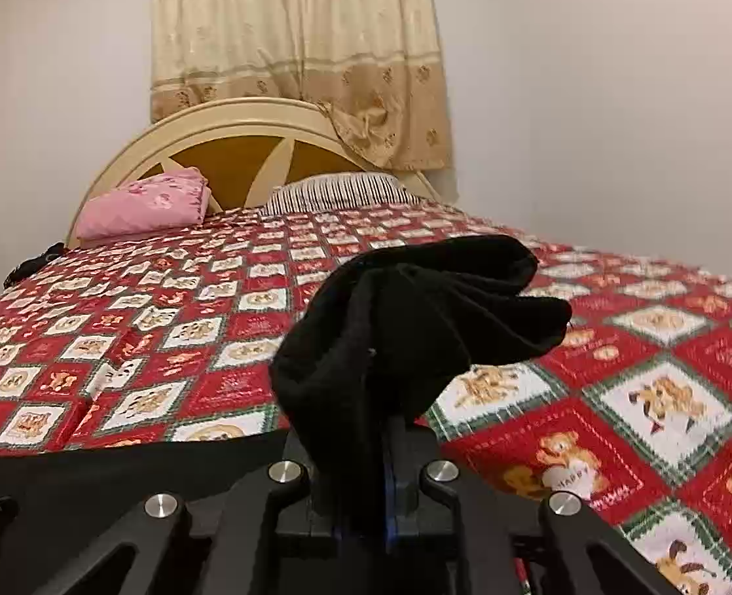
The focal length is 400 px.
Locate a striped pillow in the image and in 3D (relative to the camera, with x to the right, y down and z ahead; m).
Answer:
(338, 189), at (-0.114, -0.446, 1.625)

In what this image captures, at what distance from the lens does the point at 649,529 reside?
127 millimetres

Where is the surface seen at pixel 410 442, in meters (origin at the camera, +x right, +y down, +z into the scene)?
(0.011, 0.034, 0.091)

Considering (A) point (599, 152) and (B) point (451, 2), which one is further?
(B) point (451, 2)

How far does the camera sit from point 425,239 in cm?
95.0

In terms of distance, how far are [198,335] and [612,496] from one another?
1.653 feet

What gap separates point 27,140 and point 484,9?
267.0cm

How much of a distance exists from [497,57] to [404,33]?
536 mm

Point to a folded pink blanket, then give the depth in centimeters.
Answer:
(148, 204), 142.3 centimeters

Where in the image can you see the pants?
(122, 482)

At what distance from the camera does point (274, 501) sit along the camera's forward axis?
70 millimetres

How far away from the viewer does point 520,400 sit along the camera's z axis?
9.16 inches

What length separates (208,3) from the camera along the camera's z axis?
1.51 m

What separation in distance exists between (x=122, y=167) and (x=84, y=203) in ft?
0.96

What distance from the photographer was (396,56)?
5.776 feet

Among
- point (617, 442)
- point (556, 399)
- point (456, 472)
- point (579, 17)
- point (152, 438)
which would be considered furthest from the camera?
point (579, 17)

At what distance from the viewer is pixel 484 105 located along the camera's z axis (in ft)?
6.29

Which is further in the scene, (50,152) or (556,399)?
(50,152)

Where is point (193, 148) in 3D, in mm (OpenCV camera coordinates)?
(-831, -717, 1724)

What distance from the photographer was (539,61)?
165.3 cm

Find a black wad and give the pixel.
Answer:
(417, 319)

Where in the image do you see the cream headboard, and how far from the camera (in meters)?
[221, 124], 1.717 meters
